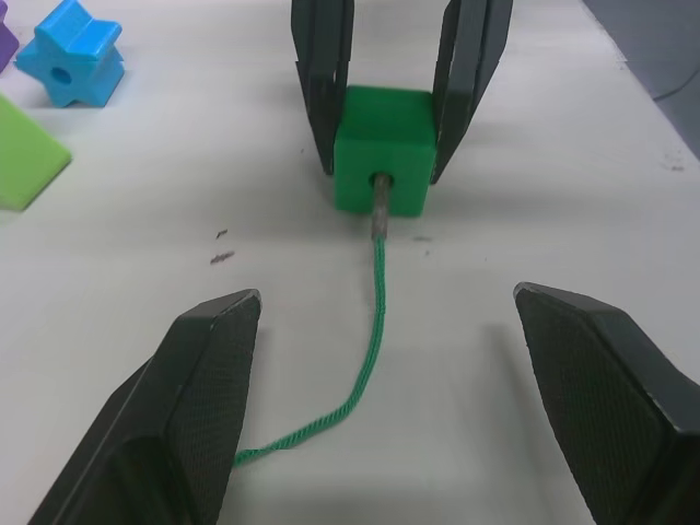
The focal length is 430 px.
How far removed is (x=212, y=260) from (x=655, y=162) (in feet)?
0.517

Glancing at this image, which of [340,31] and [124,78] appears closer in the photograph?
[340,31]

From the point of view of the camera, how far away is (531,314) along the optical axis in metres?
0.098

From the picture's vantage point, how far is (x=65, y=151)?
0.522ft

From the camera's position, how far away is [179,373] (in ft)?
0.214

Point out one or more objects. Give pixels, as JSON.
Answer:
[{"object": "lace", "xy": [366, 360]}]

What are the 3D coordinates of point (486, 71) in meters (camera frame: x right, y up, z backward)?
(0.037, 0.050, -0.114)

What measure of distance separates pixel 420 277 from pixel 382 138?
0.132 ft

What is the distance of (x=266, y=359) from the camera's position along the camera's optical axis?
0.365ft

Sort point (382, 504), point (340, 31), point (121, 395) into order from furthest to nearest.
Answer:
point (340, 31), point (382, 504), point (121, 395)

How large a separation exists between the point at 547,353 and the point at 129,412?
0.078 meters

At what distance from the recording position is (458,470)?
9.5 centimetres

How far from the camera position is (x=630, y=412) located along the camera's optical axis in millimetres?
61

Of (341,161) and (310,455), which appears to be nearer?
(310,455)

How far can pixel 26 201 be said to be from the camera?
149mm

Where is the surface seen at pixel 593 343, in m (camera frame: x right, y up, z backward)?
(0.040, -0.014, -0.070)

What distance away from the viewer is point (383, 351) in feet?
0.365

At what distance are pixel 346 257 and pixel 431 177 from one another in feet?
0.115
